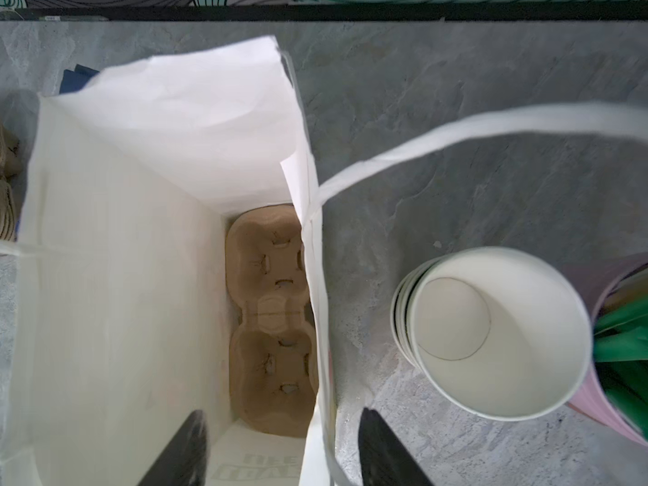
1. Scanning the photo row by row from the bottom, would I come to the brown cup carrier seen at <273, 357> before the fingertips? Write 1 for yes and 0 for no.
0
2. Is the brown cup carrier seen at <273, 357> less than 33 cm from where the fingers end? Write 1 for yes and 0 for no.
1
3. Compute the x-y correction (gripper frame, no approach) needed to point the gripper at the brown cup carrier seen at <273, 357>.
left 0.5 cm, down 15.8 cm
